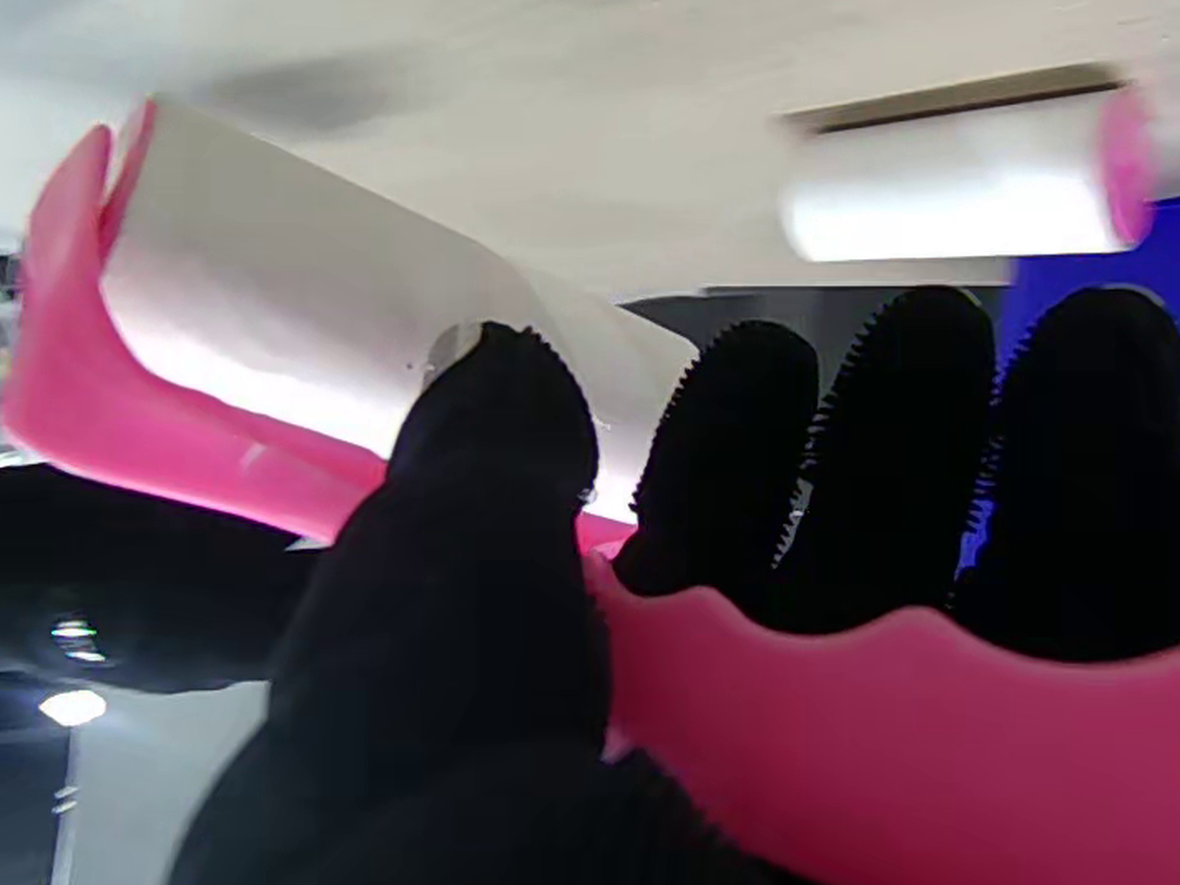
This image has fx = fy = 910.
What width must the gripper clear to close on the white roll at x=1012, y=178 (mm)? Roughly is fine. Spell it out.
=> forty-one millimetres
Can you estimate how long the white roll at x=1012, y=178 is (mm)? Roughly is fine. Spell it out.
=> one hundred nine millimetres
